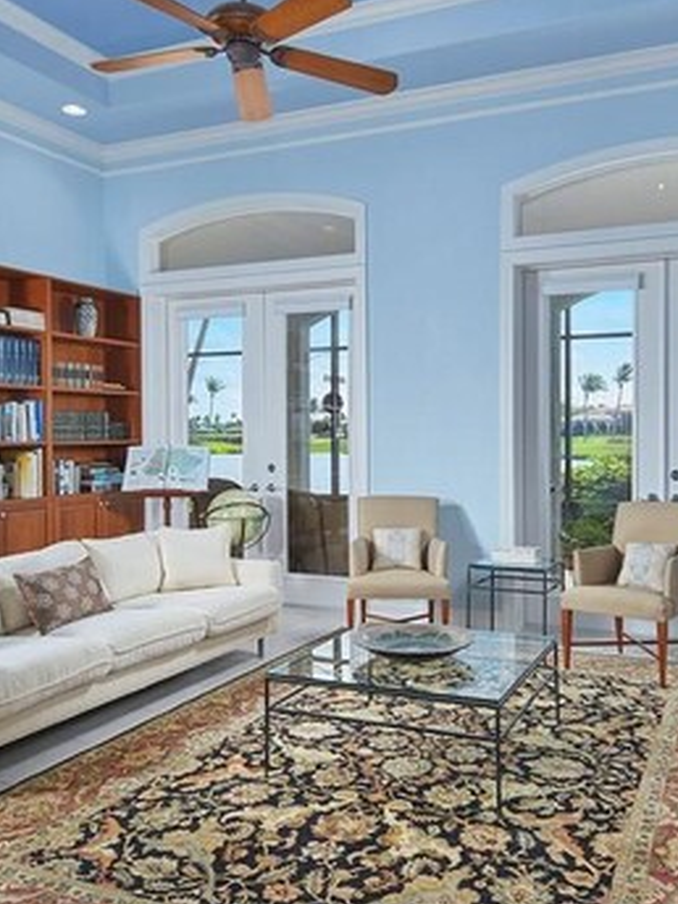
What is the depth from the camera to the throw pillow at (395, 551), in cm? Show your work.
Edge pixels: (371, 549), (425, 549)
Real size across the view ≈ 34.3 cm
Apparent size = 425 − 371 = 54 px
Focal length ≈ 880 px
Distance = focal length × real size / apparent size = 880 × 34.3 / 54 = 559.0 cm
